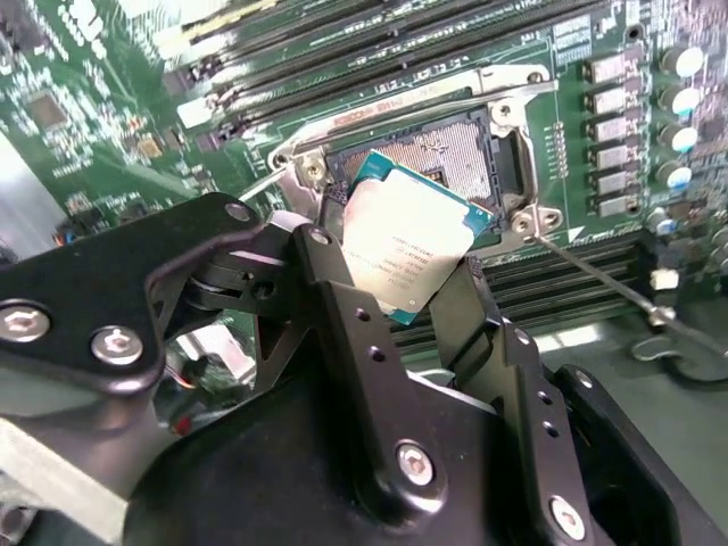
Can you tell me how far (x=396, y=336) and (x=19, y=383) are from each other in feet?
0.56

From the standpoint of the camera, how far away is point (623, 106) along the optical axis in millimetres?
153

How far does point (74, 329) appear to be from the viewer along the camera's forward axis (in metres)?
0.06

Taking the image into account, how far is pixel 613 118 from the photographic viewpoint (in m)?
0.15

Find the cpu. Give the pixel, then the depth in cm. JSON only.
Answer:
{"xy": [415, 233], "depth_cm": 14.5}

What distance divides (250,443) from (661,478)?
3.21 inches

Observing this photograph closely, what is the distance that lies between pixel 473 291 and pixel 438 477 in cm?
8.1

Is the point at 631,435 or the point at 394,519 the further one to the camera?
the point at 631,435

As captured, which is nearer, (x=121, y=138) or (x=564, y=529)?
(x=564, y=529)

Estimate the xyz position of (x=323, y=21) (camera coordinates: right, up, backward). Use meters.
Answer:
(-0.012, 0.078, -0.140)

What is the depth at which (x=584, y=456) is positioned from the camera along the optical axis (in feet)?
0.33

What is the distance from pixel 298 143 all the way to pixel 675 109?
0.419 feet

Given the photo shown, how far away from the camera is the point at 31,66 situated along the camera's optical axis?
6.03 inches

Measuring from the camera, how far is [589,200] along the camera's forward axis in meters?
0.18

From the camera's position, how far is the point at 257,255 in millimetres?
104

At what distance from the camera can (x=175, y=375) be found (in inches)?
8.51

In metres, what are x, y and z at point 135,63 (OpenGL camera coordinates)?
(-0.077, 0.071, -0.151)

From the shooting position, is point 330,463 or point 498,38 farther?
point 498,38
